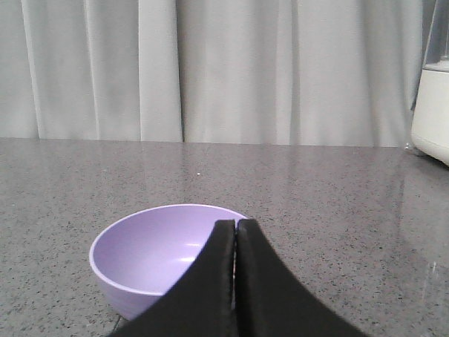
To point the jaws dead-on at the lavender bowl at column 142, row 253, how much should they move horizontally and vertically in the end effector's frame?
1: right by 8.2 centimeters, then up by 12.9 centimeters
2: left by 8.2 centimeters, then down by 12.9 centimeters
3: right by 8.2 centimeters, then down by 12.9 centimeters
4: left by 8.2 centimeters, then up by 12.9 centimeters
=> 2: left by 8.2 centimeters, then down by 12.9 centimeters
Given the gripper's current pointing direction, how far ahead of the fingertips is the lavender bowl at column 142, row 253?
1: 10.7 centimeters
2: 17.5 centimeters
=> 2: 17.5 centimeters
